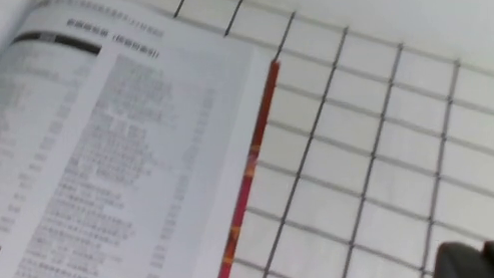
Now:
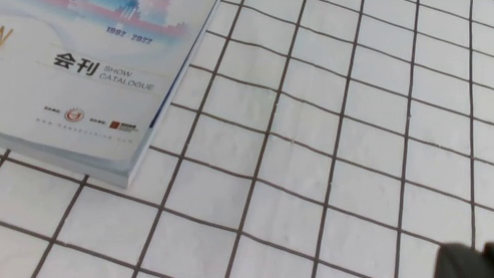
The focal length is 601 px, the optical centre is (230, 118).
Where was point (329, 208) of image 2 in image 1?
out of view
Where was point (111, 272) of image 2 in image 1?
out of view
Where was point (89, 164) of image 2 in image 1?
out of view
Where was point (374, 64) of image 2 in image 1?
hidden
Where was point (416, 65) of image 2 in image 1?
out of view
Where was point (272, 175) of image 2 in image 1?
out of view
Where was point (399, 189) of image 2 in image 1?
out of view
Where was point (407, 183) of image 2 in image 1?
out of view
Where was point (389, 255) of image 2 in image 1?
out of view
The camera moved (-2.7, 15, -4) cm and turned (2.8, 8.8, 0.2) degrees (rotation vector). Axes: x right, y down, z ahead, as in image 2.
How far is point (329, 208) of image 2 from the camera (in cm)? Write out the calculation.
Match in image 1: out of view, so can't triangulate
Estimated depth ≈ 37.1 cm
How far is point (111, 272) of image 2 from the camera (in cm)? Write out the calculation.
Match in image 1: out of view, so can't triangulate
Estimated depth ≈ 31.7 cm
